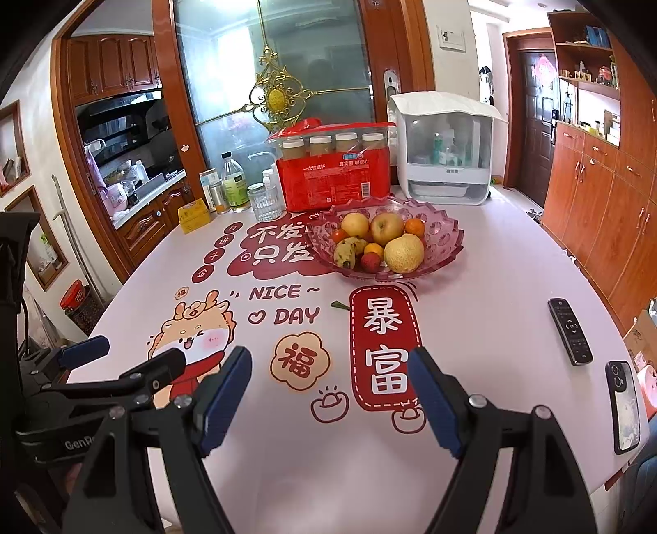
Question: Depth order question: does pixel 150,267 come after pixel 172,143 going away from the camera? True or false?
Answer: false

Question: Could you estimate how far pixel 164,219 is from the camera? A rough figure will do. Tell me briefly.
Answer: Pixel 164,219 appears at a camera distance of 152 centimetres.

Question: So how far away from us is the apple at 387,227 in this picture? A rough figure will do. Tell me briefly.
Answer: The apple at 387,227 lies at roughly 44 centimetres from the camera.

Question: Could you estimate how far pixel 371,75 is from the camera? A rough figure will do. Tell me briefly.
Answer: Seen from the camera, pixel 371,75 lies at a depth of 55 centimetres.

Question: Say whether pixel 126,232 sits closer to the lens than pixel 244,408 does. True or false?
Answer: false

